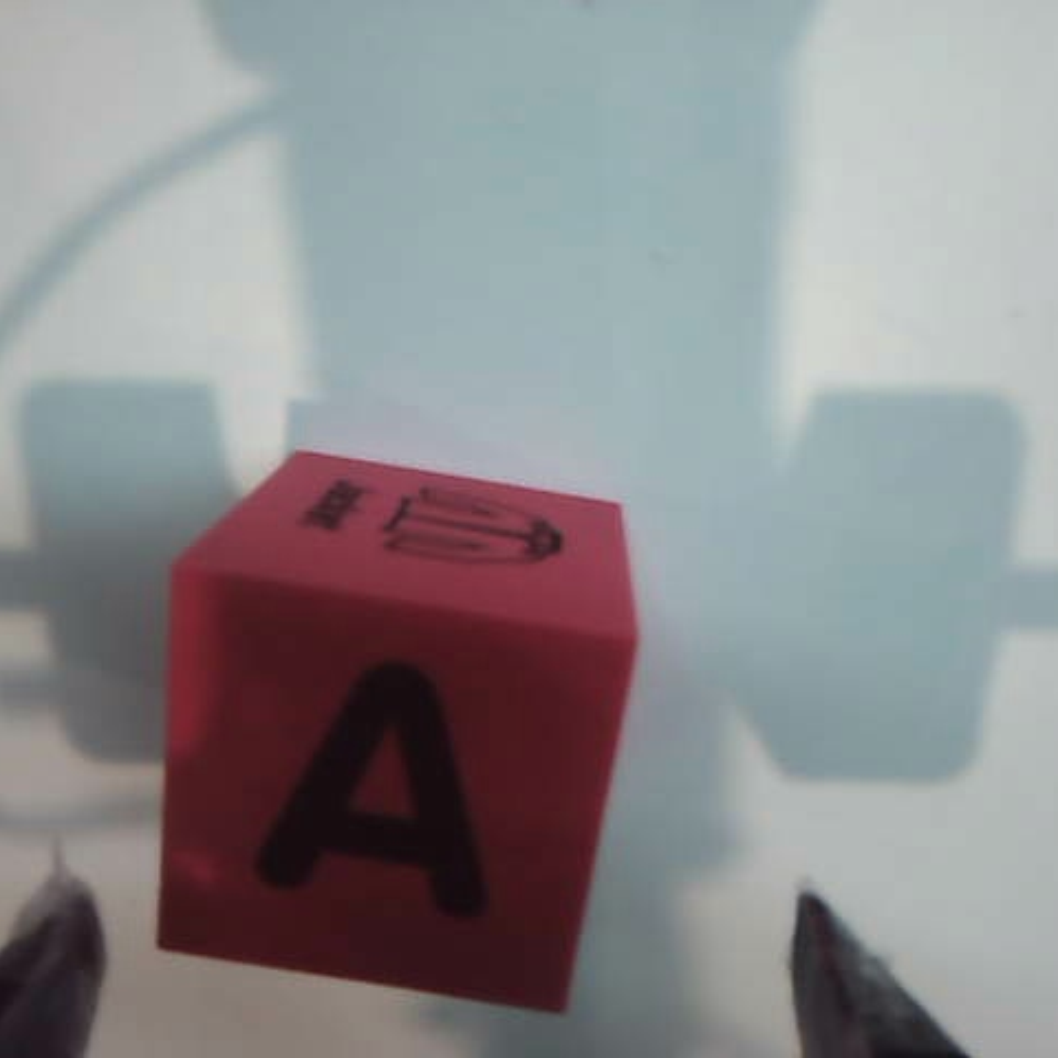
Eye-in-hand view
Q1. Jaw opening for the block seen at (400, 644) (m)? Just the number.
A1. 0.050

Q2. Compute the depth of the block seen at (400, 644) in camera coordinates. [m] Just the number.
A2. 0.109

